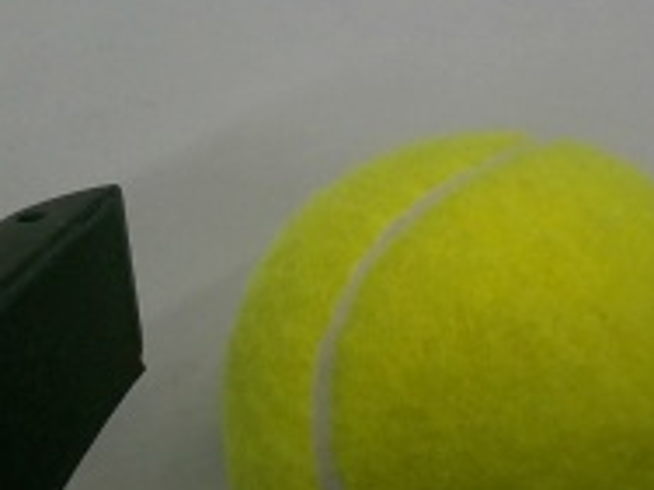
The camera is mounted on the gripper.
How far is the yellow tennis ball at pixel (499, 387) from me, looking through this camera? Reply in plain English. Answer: I'd say 6.5 centimeters.
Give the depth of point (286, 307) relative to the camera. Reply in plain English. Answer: About 7.8 centimeters.
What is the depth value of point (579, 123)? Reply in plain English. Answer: About 15.2 centimeters from the camera.
